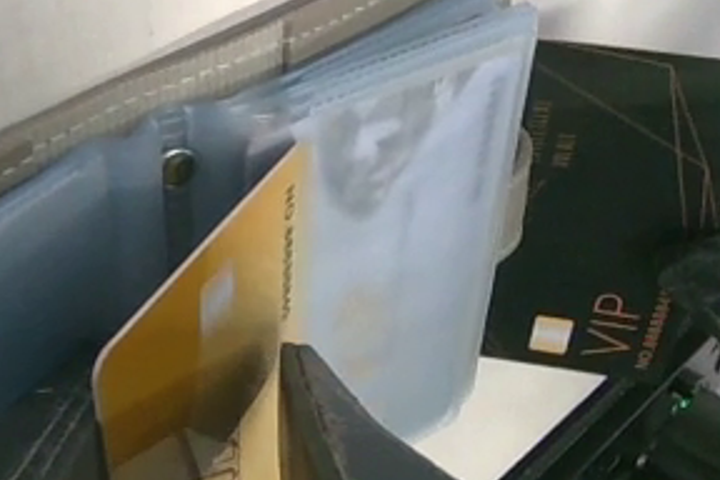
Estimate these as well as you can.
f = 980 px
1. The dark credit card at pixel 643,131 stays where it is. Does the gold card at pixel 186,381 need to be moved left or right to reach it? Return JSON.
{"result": "right"}
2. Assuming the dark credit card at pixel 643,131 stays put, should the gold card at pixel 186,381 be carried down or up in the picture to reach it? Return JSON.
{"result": "up"}
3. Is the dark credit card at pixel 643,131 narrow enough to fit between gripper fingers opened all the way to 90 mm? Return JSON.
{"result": true}
